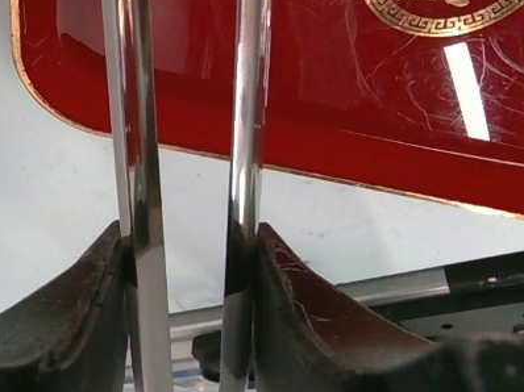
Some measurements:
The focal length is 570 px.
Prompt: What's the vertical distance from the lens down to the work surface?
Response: The lens's height over the work surface is 16 centimeters.

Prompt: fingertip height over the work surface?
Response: The tool tip's height over the work surface is 7 centimeters.

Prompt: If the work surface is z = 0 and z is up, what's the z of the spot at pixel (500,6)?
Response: Measured up from the work surface, the spot at pixel (500,6) is at 0 centimeters.

